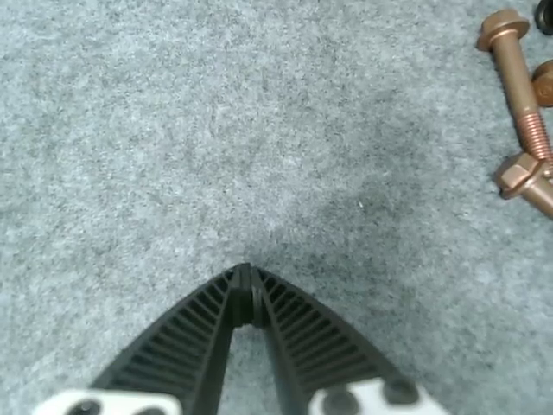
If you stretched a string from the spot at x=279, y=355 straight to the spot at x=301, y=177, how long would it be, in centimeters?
8.9
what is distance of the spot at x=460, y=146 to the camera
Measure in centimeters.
16.8
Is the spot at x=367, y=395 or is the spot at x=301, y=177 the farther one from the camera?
spot at x=301, y=177
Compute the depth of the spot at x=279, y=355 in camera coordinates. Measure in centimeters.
9.1
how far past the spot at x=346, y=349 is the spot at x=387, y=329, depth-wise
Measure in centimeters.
5.7
